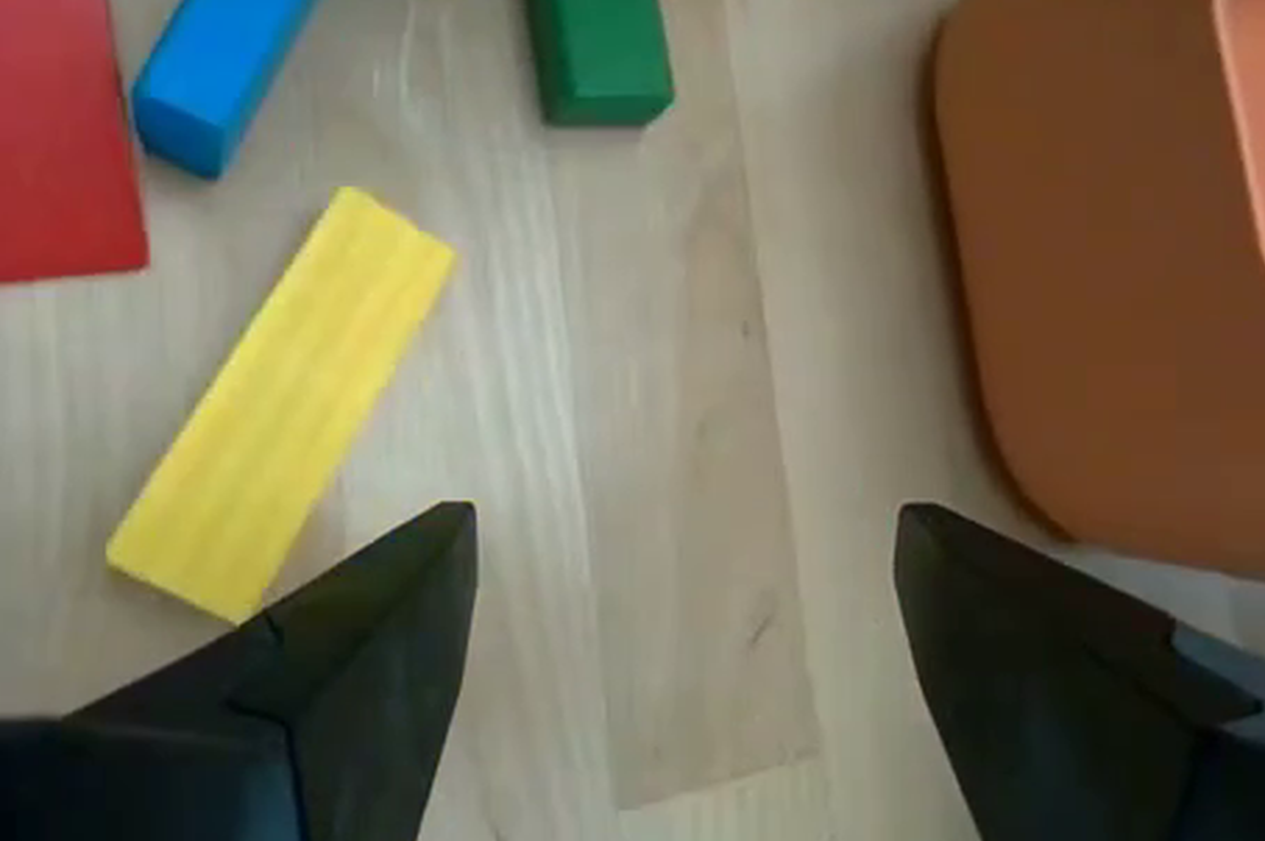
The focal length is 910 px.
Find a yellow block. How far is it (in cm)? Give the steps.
Location: (202, 541)
Opposite edges: (173, 593), (406, 220)
Span in the image = √((406 - 173)² + (593 - 220)²) = 440 px
Actual span ≈ 7.1 cm
Distance from the camera = focal length · actual span / span in the image = 910 · 7.1 / 440 = 14.7 cm
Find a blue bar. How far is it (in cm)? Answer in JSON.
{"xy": [241, 15], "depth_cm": 14.2}
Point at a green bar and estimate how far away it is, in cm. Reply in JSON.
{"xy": [580, 12], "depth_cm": 17.8}
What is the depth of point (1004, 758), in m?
0.082
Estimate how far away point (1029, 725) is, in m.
0.078
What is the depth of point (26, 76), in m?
0.136
